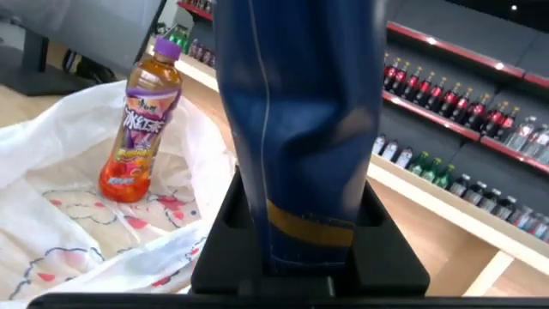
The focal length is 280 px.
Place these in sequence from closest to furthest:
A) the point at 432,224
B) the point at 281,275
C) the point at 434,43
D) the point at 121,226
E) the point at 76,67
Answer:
1. the point at 281,275
2. the point at 121,226
3. the point at 432,224
4. the point at 76,67
5. the point at 434,43

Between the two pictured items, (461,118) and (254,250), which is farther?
(461,118)

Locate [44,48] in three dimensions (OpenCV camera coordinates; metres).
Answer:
(-0.523, -0.245, 0.633)

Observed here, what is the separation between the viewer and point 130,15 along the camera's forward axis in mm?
580

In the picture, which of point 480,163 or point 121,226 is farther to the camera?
point 480,163

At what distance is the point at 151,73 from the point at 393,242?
345 millimetres

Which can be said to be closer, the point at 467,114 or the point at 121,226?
the point at 121,226

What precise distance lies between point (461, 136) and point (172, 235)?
1759 millimetres

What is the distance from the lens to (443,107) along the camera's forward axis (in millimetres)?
1644

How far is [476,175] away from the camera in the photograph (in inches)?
62.28

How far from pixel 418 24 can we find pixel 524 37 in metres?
0.629

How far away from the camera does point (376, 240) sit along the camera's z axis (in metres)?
0.074

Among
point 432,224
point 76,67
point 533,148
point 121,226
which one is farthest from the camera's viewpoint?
point 533,148

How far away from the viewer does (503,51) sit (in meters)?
1.782

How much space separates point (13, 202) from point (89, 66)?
1.941 feet

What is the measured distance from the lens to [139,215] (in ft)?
1.228

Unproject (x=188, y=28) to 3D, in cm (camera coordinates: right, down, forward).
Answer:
(-61.8, -92.8, 203.1)

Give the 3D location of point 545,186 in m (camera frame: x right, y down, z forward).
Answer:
(1.420, 0.161, 1.442)

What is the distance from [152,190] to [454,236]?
0.496 meters

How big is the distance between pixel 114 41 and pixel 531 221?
1.909m

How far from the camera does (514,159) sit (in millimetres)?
1469

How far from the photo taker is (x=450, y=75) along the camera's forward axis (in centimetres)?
176.9

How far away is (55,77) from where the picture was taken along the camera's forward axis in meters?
0.669
